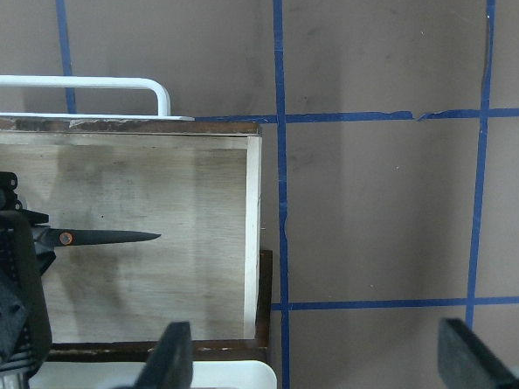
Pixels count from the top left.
How far should you strafe to line up with the white handle?
Options: left 229 mm | right 229 mm
Answer:
left 229 mm
fingertips to the white handle, forward component along the gripper's axis only?
Options: 100 mm | 169 mm
Answer:
169 mm
